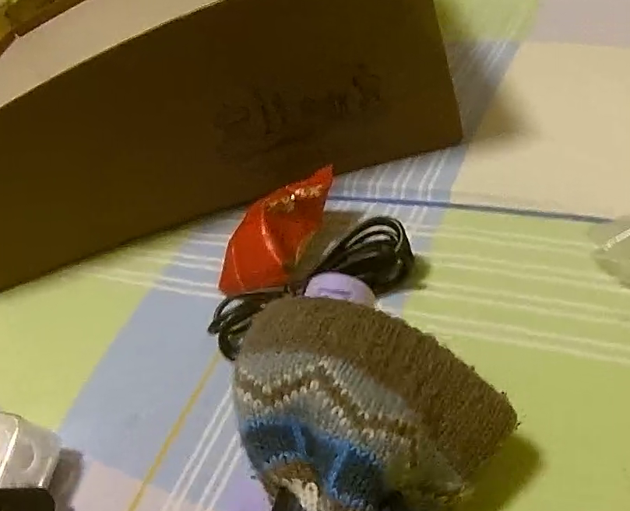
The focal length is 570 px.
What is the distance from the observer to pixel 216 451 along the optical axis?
8.78 inches

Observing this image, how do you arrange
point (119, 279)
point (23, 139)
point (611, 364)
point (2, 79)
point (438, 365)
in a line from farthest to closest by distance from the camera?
point (2, 79), point (119, 279), point (23, 139), point (611, 364), point (438, 365)

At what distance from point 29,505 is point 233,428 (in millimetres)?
90

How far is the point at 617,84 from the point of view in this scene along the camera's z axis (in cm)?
30.9

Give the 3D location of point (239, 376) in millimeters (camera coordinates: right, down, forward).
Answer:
(-20, 31, 147)

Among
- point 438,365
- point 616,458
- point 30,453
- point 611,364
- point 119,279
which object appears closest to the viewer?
point 438,365

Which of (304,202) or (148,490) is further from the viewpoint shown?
(304,202)

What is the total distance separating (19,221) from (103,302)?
8.0cm

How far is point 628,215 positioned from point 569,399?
0.331 ft

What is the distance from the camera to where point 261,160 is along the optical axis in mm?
313

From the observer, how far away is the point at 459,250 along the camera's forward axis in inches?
10.16

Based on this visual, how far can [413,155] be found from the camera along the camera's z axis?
0.315m

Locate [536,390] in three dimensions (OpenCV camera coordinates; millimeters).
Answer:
(81, 47, 197)

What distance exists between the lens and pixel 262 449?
0.436 ft

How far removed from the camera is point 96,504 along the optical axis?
222 mm

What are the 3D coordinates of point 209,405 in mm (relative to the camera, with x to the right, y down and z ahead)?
(-46, 64, 241)

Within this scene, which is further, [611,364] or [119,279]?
[119,279]

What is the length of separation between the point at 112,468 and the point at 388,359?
0.160 meters

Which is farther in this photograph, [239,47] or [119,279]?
[119,279]

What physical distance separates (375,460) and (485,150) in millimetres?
222

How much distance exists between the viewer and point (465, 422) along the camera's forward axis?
131 mm

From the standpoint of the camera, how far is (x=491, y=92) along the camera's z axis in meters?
0.339

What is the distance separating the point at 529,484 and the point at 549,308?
7.6 cm
